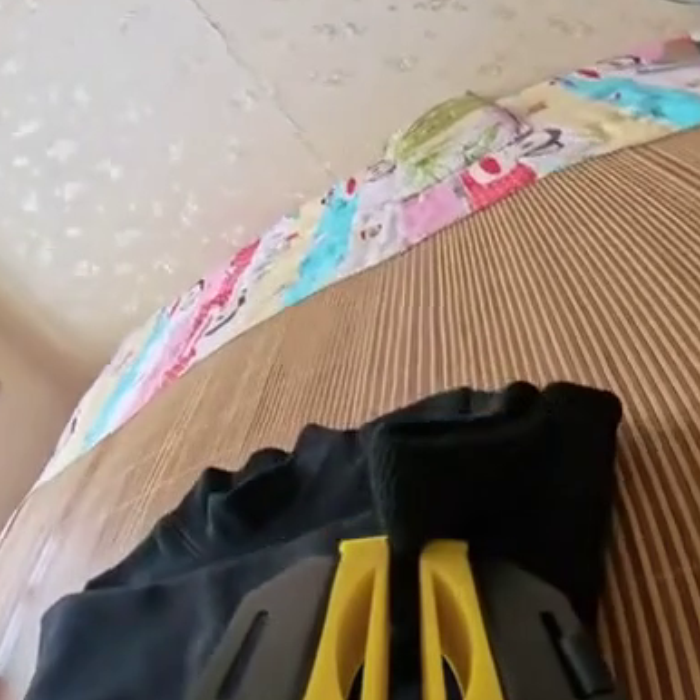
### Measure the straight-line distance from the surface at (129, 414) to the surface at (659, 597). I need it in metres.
1.186 metres.

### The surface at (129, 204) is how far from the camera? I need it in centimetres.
189.6 centimetres.

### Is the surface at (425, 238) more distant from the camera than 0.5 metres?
Yes.

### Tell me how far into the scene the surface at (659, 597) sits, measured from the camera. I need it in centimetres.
20.4 centimetres.

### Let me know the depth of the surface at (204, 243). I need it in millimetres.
1956 millimetres.

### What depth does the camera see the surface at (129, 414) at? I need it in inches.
46.3 inches.

